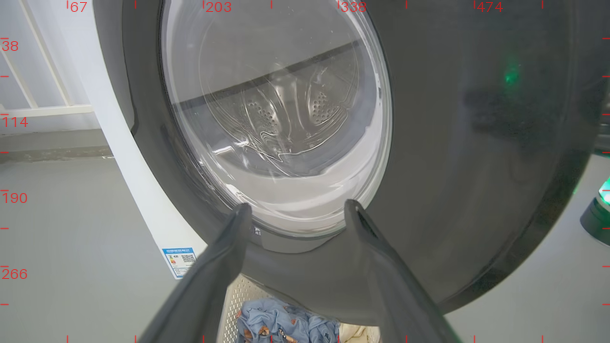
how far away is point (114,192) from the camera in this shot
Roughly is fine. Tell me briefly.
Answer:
905 mm from the camera.
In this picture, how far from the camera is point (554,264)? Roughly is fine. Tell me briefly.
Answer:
619 mm.
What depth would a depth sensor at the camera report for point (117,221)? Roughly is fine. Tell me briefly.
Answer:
778 mm from the camera.
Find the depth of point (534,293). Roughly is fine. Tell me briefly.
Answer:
About 547 mm from the camera.
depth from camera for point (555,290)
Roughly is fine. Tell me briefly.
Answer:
Depth: 549 mm.
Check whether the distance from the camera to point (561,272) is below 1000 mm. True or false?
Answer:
true
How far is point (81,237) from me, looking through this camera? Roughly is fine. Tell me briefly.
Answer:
About 720 mm.
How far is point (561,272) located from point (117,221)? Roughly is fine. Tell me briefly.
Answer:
About 1339 mm apart.
